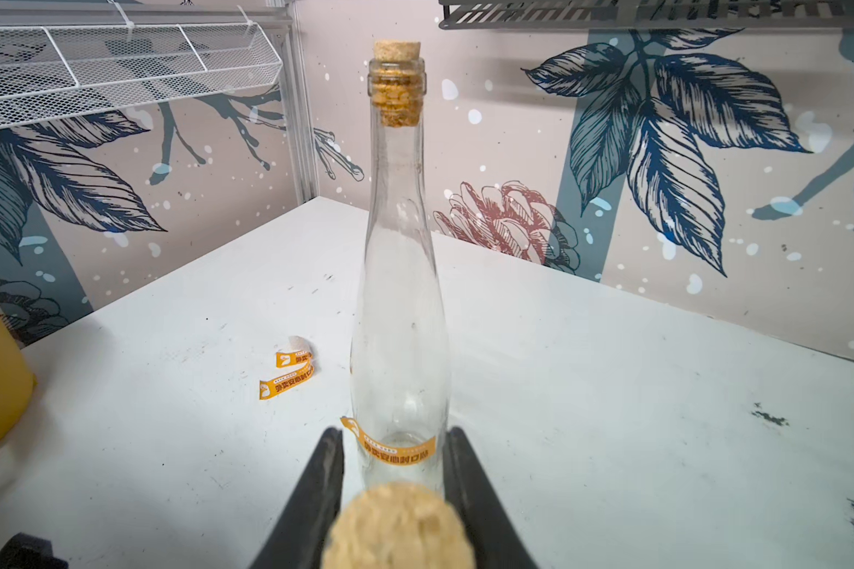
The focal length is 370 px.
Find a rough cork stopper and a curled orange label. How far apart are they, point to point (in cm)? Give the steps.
Rough cork stopper: at (398, 529), depth ≈ 6.5 cm
Curled orange label: at (270, 387), depth ≈ 41.4 cm
Gap across the image ≈ 17.7 cm
Depth gap = 41.4 − 6.5 = 34.9 cm
Total distance = √(gap across the image² + depth gap²) = √(17.7² + 34.9²) = 39.1 cm
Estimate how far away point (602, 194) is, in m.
0.550
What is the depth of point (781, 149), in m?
0.425
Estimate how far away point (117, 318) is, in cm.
51.6
